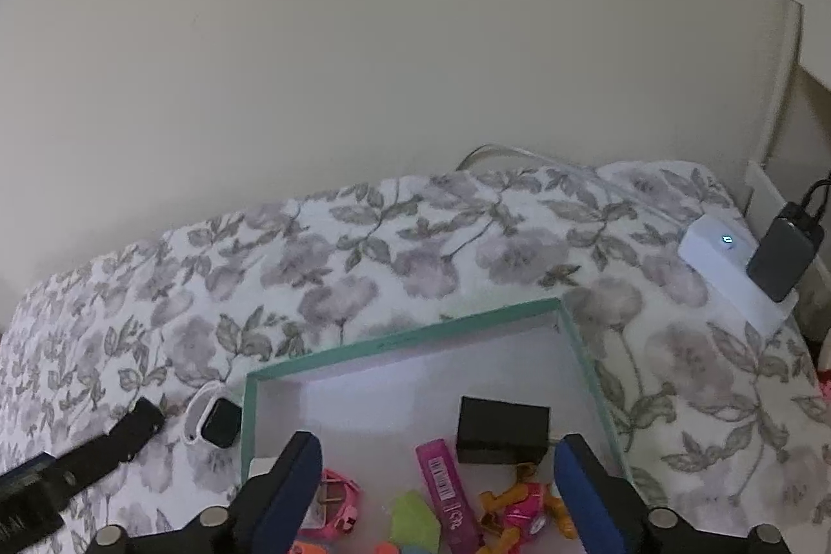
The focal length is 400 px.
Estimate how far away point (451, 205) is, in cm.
36.8
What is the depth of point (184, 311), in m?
0.36
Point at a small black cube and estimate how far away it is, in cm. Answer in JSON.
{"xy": [497, 431], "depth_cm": 20.8}
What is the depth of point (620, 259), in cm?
30.4
